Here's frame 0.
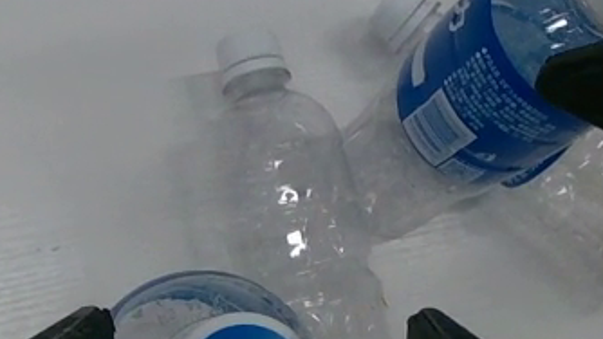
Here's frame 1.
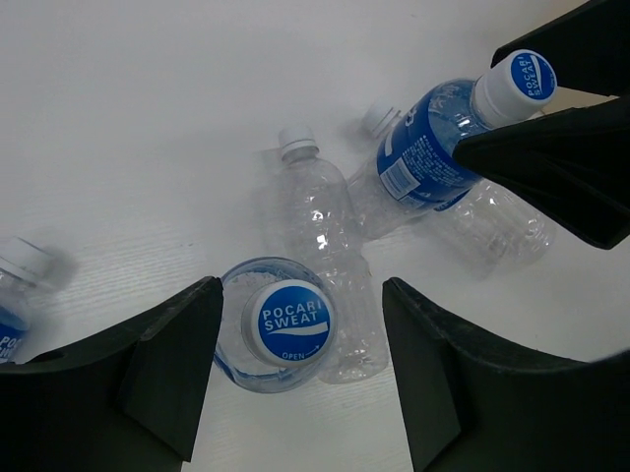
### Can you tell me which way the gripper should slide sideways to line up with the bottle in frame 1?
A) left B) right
B)

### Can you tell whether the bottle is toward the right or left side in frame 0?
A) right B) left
A)

